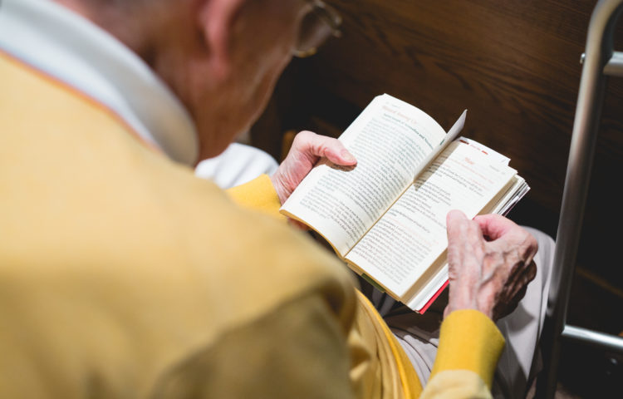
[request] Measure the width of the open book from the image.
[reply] around 21 centimetres
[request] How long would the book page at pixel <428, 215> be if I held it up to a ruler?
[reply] around 17 centimetres
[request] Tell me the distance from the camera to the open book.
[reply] around 92 centimetres
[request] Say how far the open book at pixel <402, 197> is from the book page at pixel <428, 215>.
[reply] around 4 centimetres
